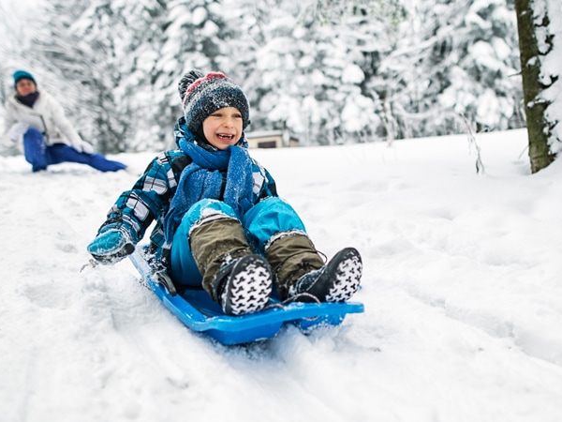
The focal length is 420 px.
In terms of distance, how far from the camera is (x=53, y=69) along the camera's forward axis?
16.0 m

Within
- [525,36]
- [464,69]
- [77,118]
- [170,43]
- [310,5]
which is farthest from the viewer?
[77,118]

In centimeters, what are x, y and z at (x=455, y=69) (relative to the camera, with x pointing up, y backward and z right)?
(390, -1107, 484)

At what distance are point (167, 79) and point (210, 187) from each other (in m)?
12.9

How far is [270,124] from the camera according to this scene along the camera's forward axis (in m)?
15.7

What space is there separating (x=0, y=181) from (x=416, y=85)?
1083cm

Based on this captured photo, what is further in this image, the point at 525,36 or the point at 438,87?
the point at 438,87

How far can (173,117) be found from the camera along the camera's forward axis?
561 inches

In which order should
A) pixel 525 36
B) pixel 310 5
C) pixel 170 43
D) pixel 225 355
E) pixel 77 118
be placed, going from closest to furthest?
pixel 225 355
pixel 525 36
pixel 310 5
pixel 170 43
pixel 77 118

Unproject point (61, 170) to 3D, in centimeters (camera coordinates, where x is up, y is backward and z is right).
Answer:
(55, -605, -297)

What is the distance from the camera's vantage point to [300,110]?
1312cm

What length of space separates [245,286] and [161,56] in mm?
13967

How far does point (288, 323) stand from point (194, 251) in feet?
1.33

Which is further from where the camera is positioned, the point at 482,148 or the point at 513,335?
the point at 482,148

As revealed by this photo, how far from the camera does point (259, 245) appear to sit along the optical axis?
1638 millimetres

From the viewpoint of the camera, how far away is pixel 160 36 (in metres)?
13.8

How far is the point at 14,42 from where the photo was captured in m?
18.4

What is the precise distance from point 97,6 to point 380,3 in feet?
47.7

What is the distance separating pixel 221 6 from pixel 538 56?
1208 centimetres

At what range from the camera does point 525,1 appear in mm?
2894

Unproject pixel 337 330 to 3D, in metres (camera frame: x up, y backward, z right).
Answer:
(-0.41, -1.43, 0.20)

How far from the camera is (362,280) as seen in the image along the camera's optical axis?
76.0 inches

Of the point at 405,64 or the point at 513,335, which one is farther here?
the point at 405,64
